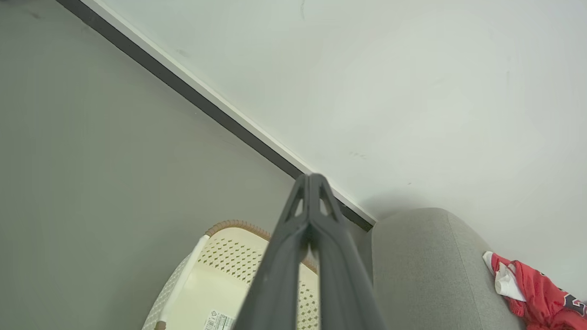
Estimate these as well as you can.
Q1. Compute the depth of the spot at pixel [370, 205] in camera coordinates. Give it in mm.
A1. roughly 844 mm

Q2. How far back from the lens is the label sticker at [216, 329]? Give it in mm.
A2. roughly 465 mm

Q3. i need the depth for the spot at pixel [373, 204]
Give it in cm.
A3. roughly 84.2 cm

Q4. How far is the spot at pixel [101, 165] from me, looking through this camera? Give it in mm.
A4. roughly 462 mm

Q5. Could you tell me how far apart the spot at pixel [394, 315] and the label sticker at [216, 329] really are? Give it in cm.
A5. roughly 37.7 cm

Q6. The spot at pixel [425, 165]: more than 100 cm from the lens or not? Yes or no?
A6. no

